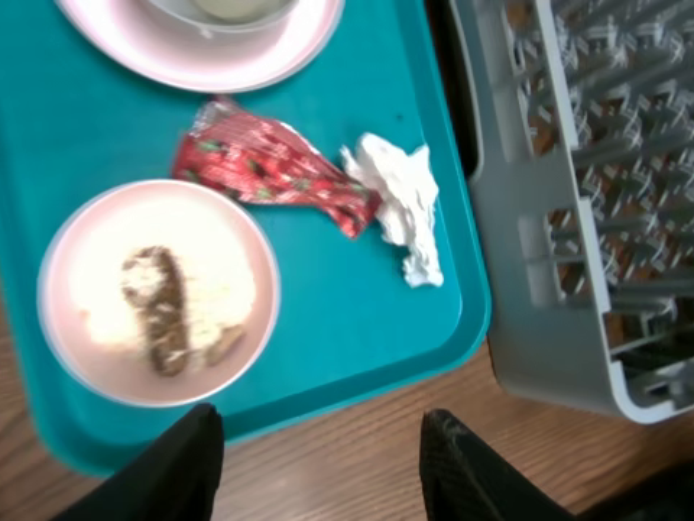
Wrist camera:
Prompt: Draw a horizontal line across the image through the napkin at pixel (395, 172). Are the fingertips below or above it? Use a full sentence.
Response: The fingertips appear below the napkin at pixel (395, 172) in the image.

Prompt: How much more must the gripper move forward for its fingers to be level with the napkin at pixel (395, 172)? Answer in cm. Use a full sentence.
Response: The gripper's remaining advance to be level with the napkin at pixel (395, 172) is 22.1 cm.

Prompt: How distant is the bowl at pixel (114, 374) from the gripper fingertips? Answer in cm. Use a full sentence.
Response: The separation between the fingertips and the bowl at pixel (114, 374) measures 19.3 cm.

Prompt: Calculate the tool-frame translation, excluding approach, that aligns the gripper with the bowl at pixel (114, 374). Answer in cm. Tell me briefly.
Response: It's 11.2 cm left and 9.2 cm down.

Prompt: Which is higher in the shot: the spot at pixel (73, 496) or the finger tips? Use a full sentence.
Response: In the shot, the finger tips appear higher than the spot at pixel (73, 496).

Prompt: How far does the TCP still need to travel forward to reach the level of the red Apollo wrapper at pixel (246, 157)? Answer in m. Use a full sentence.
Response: The forward distance from the fingertips along the gripper's pointing direction to the red Apollo wrapper at pixel (246, 157) is 0.214 m.

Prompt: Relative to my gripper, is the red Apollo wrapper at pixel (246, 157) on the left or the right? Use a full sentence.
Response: The side of the gripper that the red Apollo wrapper at pixel (246, 157) is on is the left.

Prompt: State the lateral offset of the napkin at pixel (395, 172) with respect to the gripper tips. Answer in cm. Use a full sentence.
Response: The left/right displacement of the napkin at pixel (395, 172) relative to the tool tip is 4.5 cm right.

